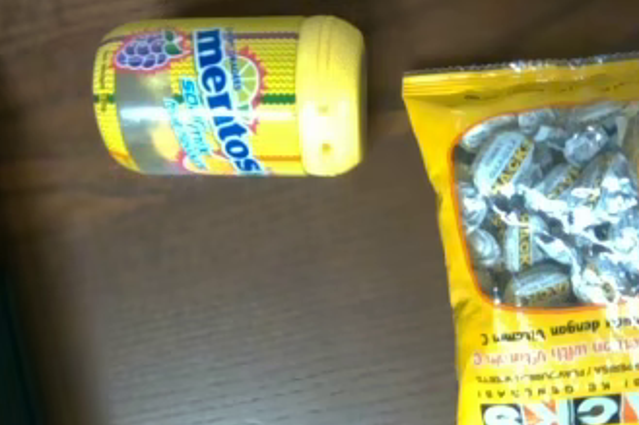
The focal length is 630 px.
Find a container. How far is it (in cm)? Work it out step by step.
Location: (230, 94)
Endpoints: (94, 96), (364, 96)
Span in pixels = 364 − 94 = 270 px
Real span ≈ 9.3 cm
Distance from the camera = focal length × real span ÷ span in pixels = 630 × 9.3 ÷ 270 = 21.7 cm
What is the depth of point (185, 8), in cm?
26.9
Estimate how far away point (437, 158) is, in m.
0.236
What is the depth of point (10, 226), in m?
0.281
